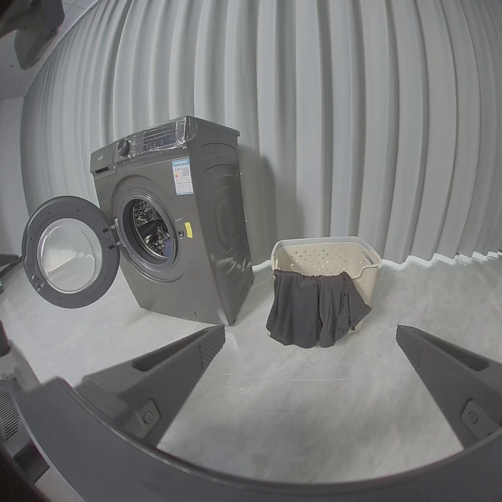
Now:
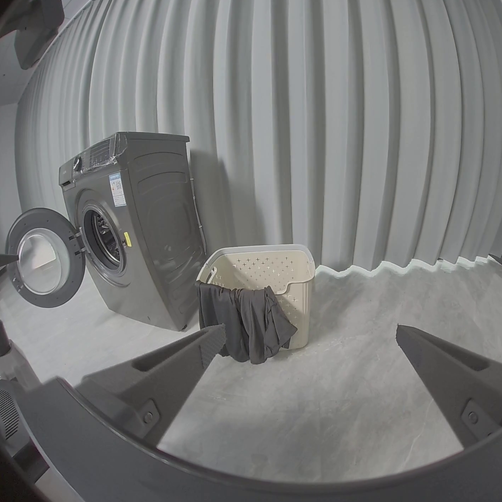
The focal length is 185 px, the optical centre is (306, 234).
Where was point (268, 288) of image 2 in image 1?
[344, 273]
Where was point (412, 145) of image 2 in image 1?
[439, 150]
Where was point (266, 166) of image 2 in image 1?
[311, 165]
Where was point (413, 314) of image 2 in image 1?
[443, 300]
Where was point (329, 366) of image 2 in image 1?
[385, 345]
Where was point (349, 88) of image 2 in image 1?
[389, 98]
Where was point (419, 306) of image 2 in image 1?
[447, 293]
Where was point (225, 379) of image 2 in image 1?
[291, 368]
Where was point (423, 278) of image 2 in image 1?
[445, 270]
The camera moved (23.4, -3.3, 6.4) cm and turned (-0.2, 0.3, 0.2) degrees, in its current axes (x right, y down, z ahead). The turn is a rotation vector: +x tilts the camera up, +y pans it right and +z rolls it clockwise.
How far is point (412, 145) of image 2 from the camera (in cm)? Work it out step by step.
Match in image 1: (439, 150)
Lens distortion: too large to triangulate
Estimated depth: about 87.4 cm
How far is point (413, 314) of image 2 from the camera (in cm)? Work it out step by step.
Match in image 1: (443, 300)
Lens distortion: too large to triangulate
Estimated depth: about 79.5 cm
